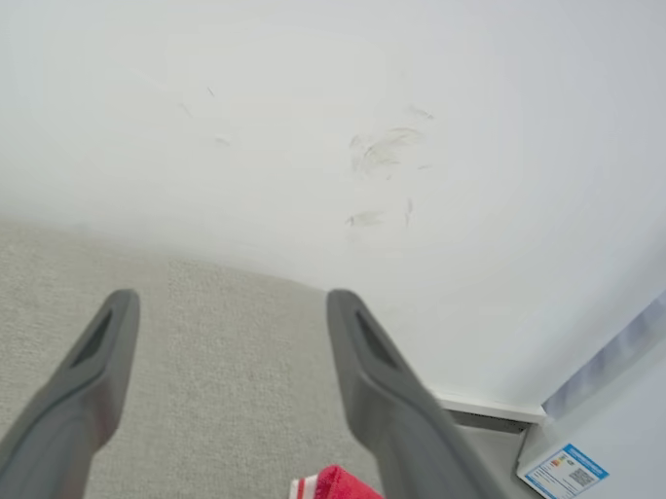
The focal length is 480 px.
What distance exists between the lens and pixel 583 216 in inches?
27.86

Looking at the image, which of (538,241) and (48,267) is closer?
(48,267)

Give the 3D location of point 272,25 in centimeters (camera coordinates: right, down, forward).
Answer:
(-6.2, -22.4, 48.5)

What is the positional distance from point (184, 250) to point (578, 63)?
0.49 metres

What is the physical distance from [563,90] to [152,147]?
0.46 meters

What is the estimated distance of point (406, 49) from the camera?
0.53 m

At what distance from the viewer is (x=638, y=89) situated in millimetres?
620

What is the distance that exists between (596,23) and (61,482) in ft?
2.13

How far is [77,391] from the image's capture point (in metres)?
0.07

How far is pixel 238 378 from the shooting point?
337mm

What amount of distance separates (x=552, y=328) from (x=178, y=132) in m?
0.65

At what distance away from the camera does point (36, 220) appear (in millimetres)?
527

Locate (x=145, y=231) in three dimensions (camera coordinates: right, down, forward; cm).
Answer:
(-23.4, -2.4, 57.1)

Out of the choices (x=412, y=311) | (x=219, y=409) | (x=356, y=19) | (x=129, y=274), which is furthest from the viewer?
(x=412, y=311)

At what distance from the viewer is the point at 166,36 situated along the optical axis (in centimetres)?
46.3

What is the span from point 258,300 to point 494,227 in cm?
38.1

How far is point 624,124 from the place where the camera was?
64.3cm

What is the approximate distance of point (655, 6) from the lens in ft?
1.87

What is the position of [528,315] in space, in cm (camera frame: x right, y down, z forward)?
(29.0, 10.2, 79.9)

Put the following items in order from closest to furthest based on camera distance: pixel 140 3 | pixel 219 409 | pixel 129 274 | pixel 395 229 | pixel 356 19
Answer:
pixel 219 409, pixel 129 274, pixel 140 3, pixel 356 19, pixel 395 229

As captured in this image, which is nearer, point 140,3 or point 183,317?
point 183,317
